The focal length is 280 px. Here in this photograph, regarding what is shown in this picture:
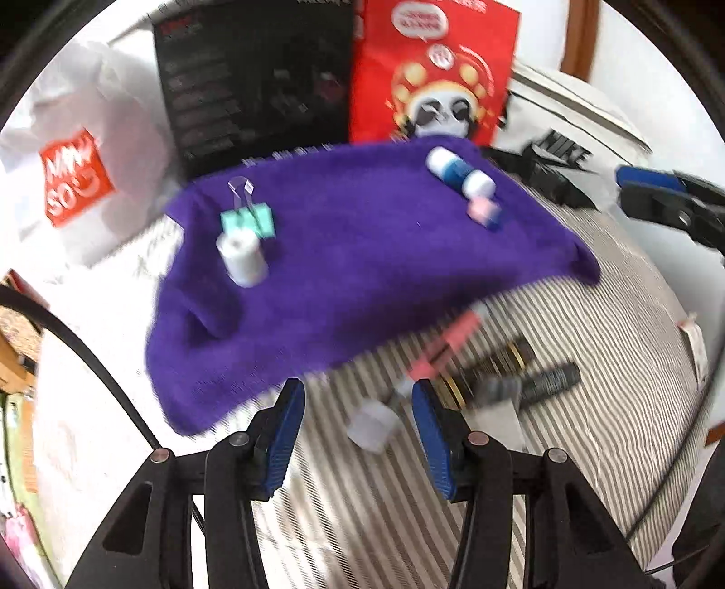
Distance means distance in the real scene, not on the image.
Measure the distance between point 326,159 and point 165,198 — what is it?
19.6 centimetres

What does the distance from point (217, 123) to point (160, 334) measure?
0.786ft

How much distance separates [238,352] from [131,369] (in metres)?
0.116

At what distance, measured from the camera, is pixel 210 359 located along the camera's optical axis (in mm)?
127

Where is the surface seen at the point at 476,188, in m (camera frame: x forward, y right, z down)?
(0.246, 0.122, -0.130)

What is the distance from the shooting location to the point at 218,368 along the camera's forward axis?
0.423 feet

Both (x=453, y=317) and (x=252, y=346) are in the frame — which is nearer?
(x=252, y=346)

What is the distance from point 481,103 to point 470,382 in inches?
14.66

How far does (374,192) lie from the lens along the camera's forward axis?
0.869 ft

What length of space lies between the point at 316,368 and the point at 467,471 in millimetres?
112

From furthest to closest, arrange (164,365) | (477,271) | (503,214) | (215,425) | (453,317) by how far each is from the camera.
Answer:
(503,214)
(453,317)
(477,271)
(215,425)
(164,365)

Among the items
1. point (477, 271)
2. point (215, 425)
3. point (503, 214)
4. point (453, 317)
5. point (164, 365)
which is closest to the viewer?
point (164, 365)

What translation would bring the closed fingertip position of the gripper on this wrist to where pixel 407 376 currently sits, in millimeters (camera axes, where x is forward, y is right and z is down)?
(24, 28, 1)

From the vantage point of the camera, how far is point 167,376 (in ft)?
0.404

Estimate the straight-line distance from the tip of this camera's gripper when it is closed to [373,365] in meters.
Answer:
0.041

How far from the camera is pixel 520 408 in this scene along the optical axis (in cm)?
14.7

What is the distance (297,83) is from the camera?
0.216 m

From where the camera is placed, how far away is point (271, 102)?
0.737 feet

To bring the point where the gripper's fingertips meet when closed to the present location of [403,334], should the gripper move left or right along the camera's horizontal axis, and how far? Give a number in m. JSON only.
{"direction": "right", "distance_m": 0.029}

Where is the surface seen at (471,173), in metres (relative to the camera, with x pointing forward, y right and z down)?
(0.247, 0.119, -0.148)

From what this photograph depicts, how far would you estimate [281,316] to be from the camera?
18.0 centimetres

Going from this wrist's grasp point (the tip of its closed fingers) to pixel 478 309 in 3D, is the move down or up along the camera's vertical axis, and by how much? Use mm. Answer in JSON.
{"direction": "up", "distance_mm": 38}

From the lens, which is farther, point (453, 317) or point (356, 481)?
point (453, 317)

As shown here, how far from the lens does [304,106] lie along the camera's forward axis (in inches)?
9.59

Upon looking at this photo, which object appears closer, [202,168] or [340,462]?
[340,462]

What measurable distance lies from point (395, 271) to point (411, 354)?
66 mm

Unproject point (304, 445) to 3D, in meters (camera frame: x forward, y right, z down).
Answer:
(0.141, -0.030, 0.073)
